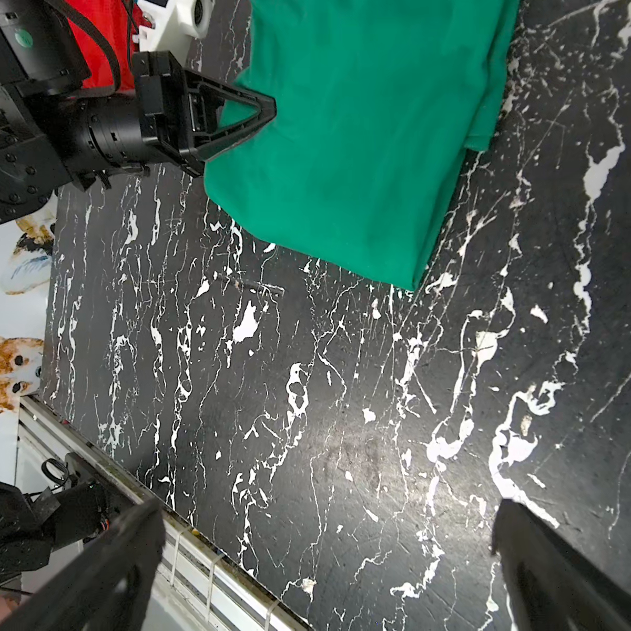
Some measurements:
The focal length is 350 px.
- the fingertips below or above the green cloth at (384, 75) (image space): below
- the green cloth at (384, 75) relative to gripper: right 38 millimetres, up 122 millimetres, forward 242 millimetres
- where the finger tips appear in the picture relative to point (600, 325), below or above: below
